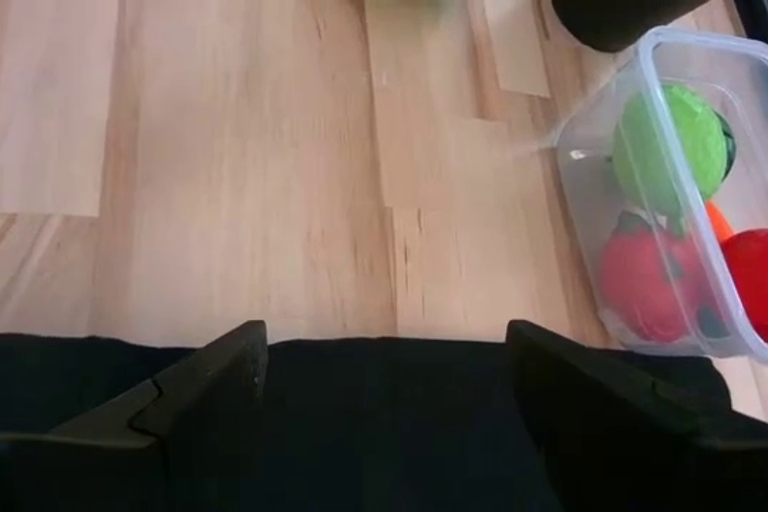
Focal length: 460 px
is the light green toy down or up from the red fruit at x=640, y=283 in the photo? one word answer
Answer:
Up.
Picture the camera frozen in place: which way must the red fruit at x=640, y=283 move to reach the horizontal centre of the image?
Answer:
Left.
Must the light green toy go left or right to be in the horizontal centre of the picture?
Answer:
Left.
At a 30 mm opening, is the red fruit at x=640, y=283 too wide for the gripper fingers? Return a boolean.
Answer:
True
